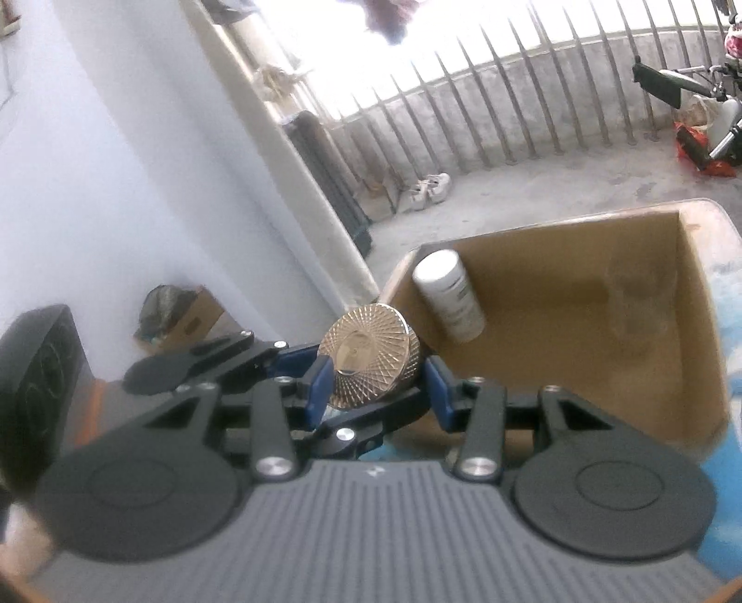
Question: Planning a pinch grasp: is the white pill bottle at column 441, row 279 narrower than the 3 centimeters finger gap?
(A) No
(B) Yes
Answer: A

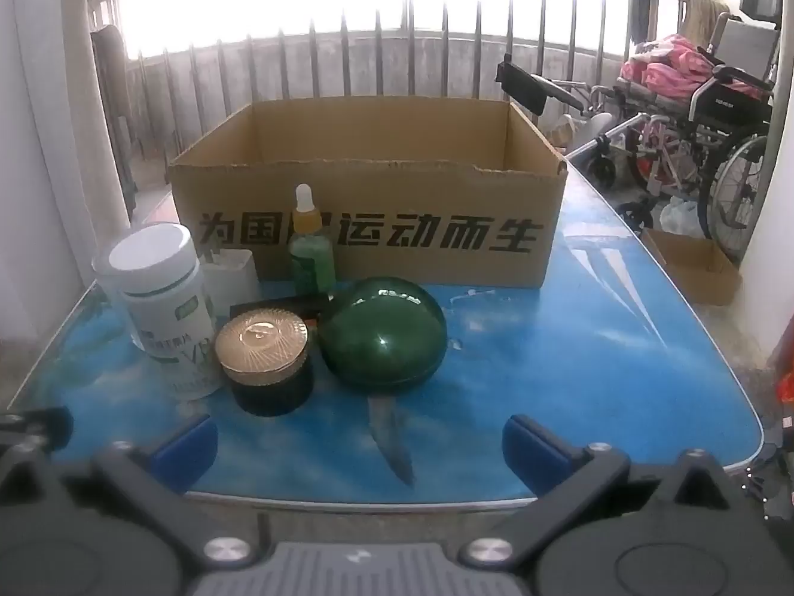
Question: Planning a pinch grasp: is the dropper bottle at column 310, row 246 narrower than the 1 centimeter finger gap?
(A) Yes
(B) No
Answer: B

